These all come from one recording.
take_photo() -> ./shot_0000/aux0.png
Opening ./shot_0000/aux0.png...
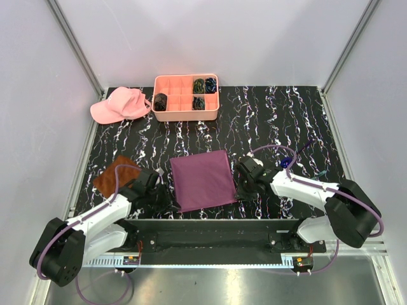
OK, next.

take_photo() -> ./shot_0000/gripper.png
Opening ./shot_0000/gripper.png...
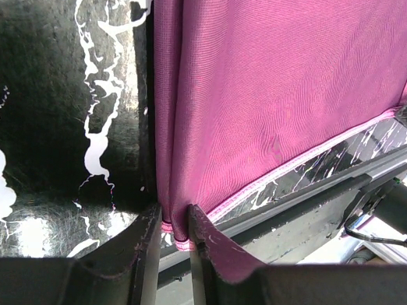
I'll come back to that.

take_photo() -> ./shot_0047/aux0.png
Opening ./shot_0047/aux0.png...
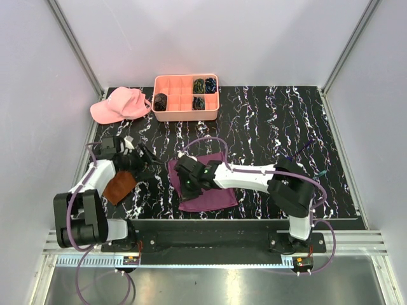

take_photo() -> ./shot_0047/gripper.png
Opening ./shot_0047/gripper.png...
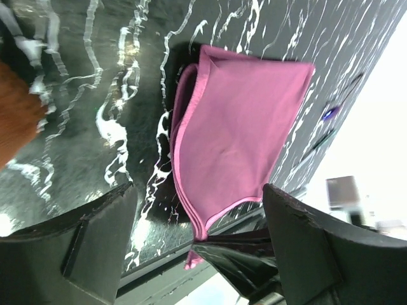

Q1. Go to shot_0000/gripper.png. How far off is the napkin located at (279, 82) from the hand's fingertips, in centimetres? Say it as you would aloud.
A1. eight centimetres

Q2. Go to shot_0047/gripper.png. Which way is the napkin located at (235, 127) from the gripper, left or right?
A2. right

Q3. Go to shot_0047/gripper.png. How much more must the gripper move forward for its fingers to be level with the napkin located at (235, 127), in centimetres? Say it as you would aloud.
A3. thirteen centimetres

